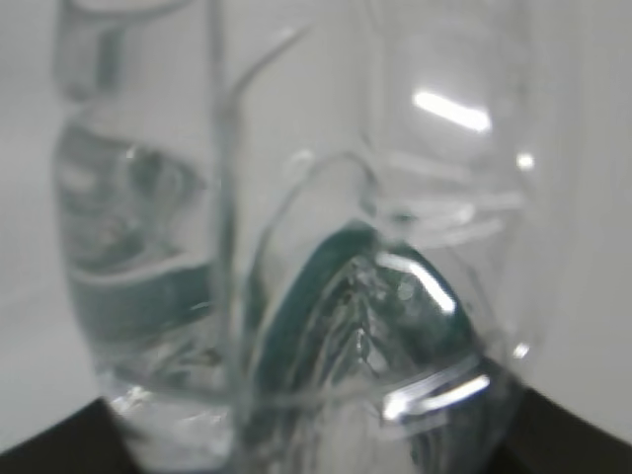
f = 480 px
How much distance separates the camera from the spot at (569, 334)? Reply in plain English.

Somewhere near 34.5cm.

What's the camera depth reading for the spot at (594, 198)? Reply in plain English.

About 33.1cm from the camera.

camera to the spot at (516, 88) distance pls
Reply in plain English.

It's roughly 34.2cm from the lens.

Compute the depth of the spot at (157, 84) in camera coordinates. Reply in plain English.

Depth: 33.2cm.

